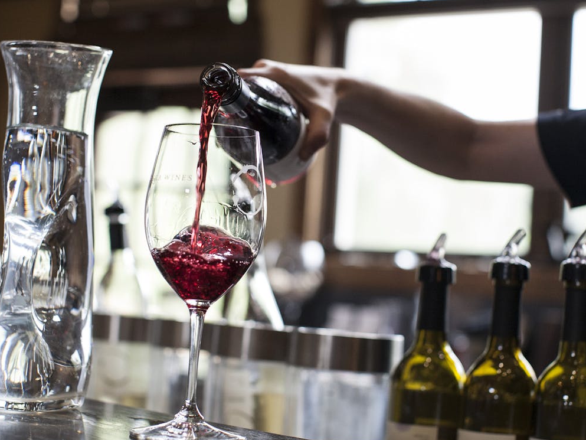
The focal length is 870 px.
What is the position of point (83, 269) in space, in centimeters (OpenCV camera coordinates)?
(-19, 4, 79)

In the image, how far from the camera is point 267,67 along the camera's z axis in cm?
94

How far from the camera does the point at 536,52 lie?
12.3 feet

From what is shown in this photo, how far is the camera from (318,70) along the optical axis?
3.27 ft

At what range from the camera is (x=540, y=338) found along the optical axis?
2.81 meters

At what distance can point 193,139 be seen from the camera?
689 mm

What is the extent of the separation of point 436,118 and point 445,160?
6 cm

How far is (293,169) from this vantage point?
37.9 inches

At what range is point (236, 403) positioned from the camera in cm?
91

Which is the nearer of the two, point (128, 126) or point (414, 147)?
point (414, 147)

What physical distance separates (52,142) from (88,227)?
83 millimetres

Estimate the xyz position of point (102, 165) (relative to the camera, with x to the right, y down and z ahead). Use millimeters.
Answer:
(-1088, -315, 5012)

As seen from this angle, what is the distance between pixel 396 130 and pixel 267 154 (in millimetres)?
284

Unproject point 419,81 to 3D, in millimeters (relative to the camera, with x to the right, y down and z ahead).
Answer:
(584, -641, 4011)

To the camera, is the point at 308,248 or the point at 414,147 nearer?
the point at 414,147

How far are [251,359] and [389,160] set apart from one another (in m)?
3.27

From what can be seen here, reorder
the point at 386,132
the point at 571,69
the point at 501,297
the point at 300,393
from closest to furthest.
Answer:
the point at 501,297 < the point at 300,393 < the point at 386,132 < the point at 571,69

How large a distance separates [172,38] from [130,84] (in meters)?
0.38

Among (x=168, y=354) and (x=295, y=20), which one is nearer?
(x=168, y=354)

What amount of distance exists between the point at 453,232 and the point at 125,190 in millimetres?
1989

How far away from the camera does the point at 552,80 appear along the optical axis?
367cm

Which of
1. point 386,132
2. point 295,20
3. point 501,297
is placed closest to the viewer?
point 501,297

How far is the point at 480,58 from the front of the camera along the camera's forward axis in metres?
3.85
